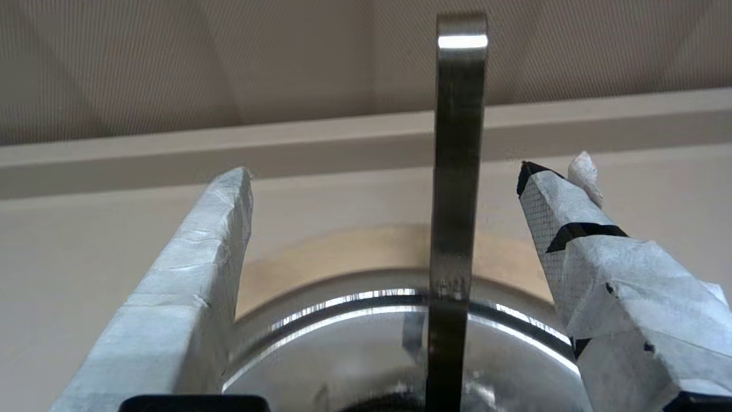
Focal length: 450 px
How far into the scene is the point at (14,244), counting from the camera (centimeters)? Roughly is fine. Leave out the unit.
24
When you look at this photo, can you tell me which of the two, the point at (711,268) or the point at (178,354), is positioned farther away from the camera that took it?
point at (711,268)
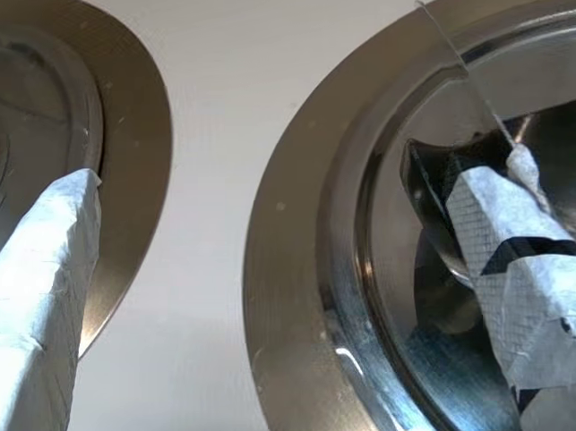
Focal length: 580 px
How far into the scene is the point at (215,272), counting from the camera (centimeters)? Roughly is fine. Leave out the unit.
23
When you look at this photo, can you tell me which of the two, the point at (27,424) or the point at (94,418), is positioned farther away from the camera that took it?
point at (94,418)
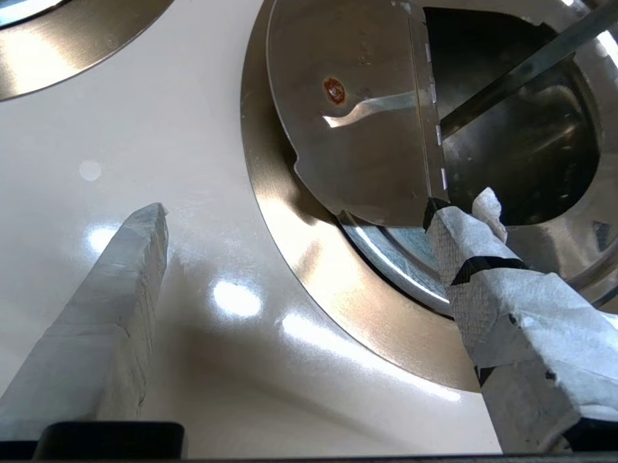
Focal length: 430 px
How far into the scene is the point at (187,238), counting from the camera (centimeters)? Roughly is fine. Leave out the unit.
19
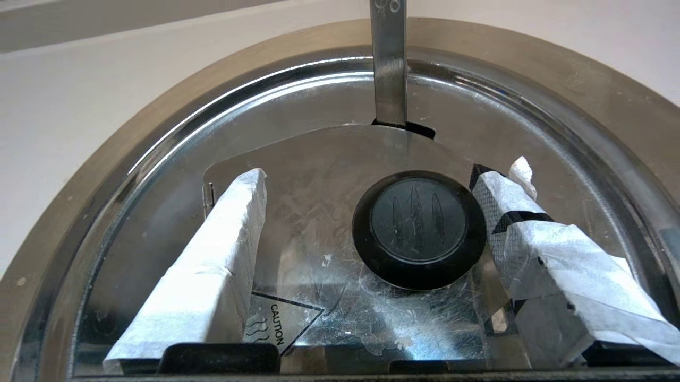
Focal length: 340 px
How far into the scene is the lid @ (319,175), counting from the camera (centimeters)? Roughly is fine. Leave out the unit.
14
